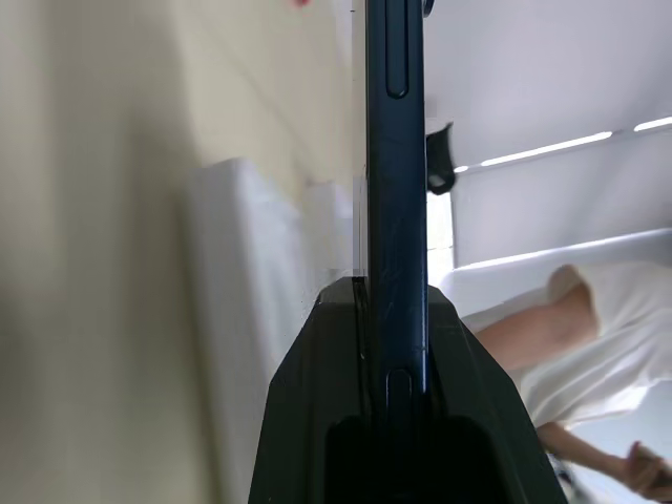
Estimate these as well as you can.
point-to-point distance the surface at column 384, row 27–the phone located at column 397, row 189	2.8 centimeters
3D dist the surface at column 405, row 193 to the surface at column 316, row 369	3.0 centimeters
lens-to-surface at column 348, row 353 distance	6.7 centimeters
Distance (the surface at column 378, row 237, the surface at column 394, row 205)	0.6 centimeters
